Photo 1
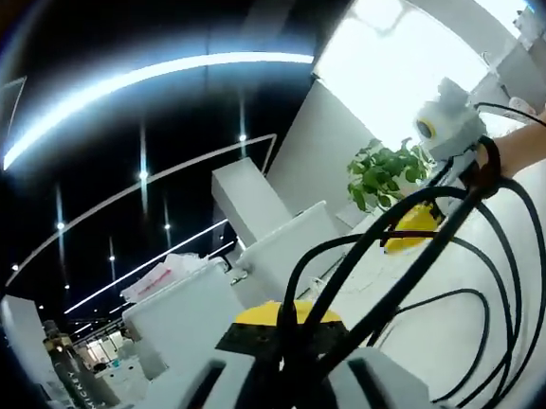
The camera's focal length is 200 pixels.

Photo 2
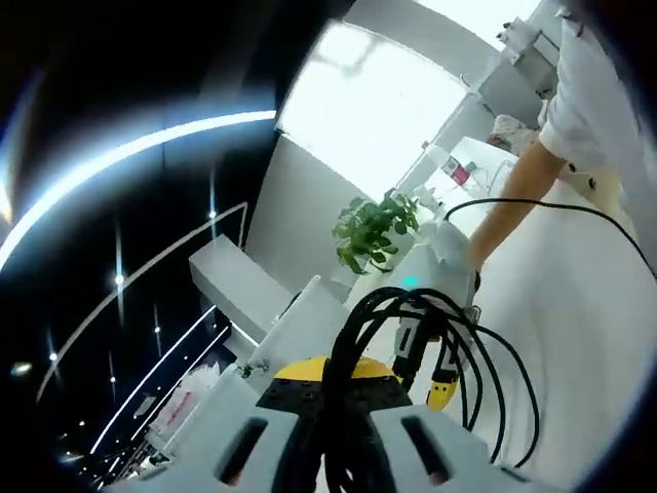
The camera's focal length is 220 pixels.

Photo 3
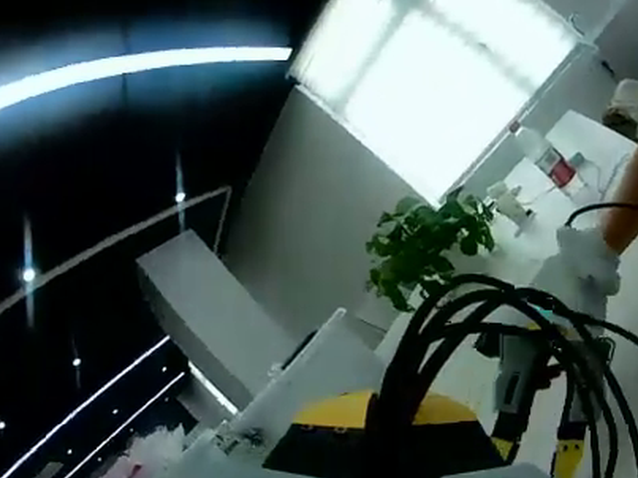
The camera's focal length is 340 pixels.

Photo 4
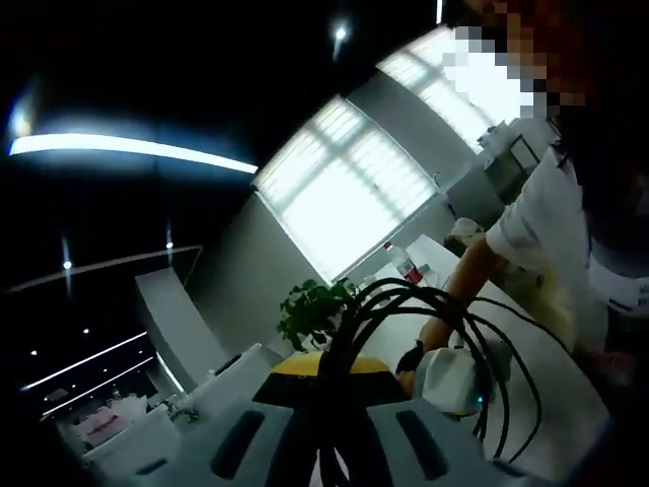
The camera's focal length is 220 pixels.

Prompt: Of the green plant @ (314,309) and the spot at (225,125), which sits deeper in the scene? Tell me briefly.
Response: It would be the spot at (225,125).

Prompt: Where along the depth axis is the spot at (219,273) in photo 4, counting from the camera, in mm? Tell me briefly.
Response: The camera is 3336 millimetres from the spot at (219,273) in photo 4.

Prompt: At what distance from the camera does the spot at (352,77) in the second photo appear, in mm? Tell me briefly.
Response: About 1901 millimetres.

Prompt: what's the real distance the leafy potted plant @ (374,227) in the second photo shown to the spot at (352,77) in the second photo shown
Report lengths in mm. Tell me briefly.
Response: Close to 2141 millimetres.

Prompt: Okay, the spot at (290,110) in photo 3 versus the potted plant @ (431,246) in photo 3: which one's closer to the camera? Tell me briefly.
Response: The potted plant @ (431,246) in photo 3 is closest.

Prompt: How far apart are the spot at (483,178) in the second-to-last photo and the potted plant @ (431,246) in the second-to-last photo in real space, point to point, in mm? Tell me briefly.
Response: I get 1735 millimetres.

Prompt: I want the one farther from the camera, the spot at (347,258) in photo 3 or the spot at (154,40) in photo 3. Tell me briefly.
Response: I think the spot at (347,258) in photo 3.

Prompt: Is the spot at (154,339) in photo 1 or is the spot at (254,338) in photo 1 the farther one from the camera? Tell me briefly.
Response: The spot at (154,339) in photo 1 is more distant.

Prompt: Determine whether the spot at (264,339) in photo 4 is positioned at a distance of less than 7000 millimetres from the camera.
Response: Yes

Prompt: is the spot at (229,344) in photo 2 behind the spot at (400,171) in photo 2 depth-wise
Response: Yes

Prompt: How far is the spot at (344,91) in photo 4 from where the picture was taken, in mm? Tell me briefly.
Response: The spot at (344,91) in photo 4 sits about 2317 millimetres away.

